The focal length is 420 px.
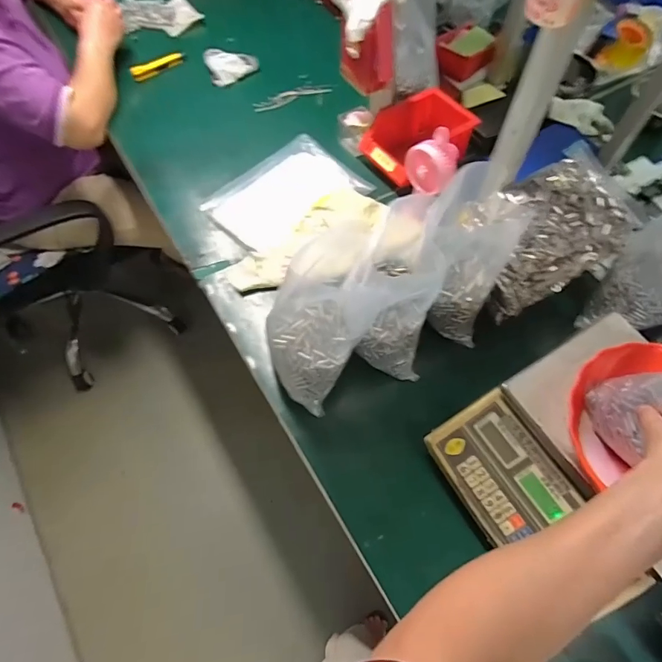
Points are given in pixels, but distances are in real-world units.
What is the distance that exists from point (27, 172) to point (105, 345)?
60.1 centimetres

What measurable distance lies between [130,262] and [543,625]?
4.775ft

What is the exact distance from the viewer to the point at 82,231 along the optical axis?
3.725 ft

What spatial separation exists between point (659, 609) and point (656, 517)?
337 mm

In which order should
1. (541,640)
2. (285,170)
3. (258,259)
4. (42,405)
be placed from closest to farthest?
1. (541,640)
2. (258,259)
3. (285,170)
4. (42,405)

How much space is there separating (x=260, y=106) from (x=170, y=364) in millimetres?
975

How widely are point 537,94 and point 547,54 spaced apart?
43 mm

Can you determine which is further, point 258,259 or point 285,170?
point 285,170

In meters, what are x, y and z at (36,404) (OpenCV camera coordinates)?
(-0.915, 0.235, 1.359)

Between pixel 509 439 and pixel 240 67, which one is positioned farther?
pixel 240 67

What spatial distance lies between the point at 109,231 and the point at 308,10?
72.5cm

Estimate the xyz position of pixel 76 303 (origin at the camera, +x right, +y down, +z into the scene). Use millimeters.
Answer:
(-759, -76, 1314)

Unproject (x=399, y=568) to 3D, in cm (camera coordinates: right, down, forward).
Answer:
(8.4, 29.1, 49.2)

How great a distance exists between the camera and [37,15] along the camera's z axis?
1.006 metres

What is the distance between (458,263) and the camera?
579 millimetres

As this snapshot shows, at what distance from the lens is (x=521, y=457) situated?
47.6 centimetres

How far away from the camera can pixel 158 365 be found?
1.529 meters

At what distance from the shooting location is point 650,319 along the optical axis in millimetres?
575

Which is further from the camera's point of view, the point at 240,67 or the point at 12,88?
the point at 240,67

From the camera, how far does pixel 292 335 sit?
53.4 cm

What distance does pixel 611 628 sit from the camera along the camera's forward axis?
17.80 inches

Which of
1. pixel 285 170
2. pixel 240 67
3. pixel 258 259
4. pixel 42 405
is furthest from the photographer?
pixel 42 405

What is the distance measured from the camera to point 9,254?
1.042 m
